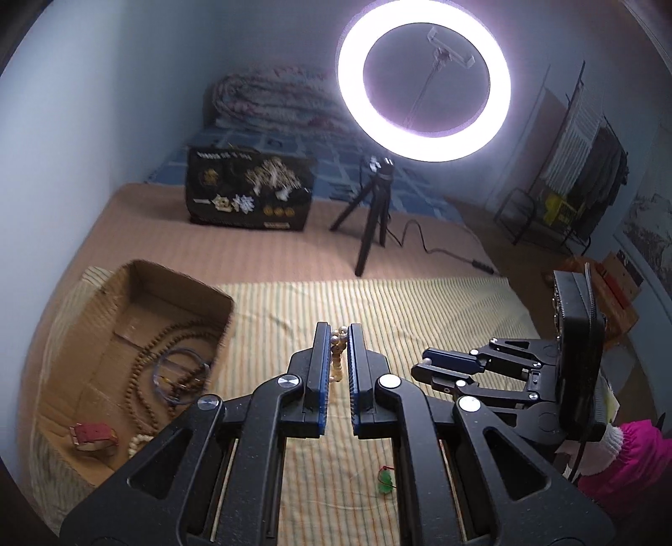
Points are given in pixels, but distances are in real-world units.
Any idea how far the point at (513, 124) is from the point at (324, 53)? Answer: Around 155.8 centimetres.
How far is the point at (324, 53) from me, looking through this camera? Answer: Around 98.7 centimetres.
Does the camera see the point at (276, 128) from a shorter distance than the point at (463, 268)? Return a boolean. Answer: False
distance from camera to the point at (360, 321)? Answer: Around 37.6 centimetres.
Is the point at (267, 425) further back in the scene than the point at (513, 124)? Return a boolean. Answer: False
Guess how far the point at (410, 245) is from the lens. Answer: Around 57.6 centimetres.
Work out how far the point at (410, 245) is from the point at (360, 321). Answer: Around 27.2 centimetres.
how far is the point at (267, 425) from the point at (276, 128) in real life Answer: Around 114.1 centimetres.
